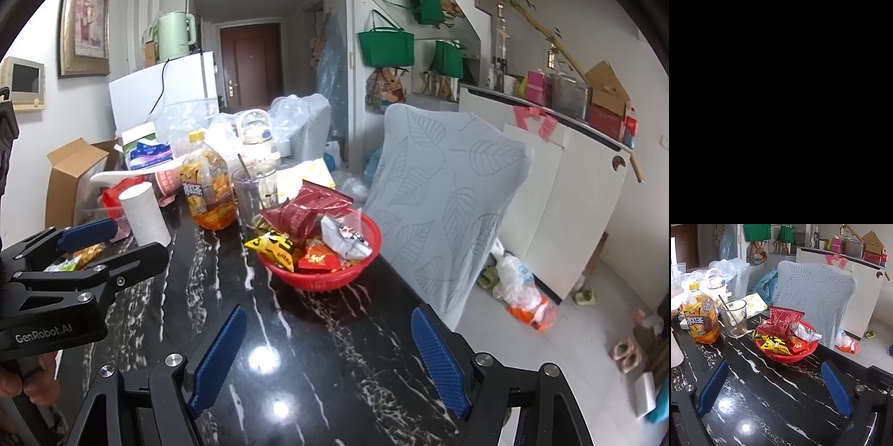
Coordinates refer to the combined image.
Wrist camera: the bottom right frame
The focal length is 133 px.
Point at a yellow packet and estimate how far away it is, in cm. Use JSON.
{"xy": [772, 345], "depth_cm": 29.8}
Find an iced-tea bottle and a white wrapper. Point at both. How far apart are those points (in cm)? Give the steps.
Iced-tea bottle: pixel (701, 316), depth ≈ 33.6 cm
White wrapper: pixel (806, 330), depth ≈ 32.5 cm
Offset in the image plane ≈ 28.6 cm
Depth offset = 33.6 - 32.5 = 1.1 cm
Distance = sqrt(offset in the image plane^2 + depth offset^2) = sqrt(28.6^2 + 1.1^2) = 28.6 cm
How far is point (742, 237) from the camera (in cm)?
163.0
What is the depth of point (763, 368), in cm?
33.4
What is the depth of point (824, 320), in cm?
62.1
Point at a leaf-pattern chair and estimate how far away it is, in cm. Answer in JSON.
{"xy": [815, 299], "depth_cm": 64.0}
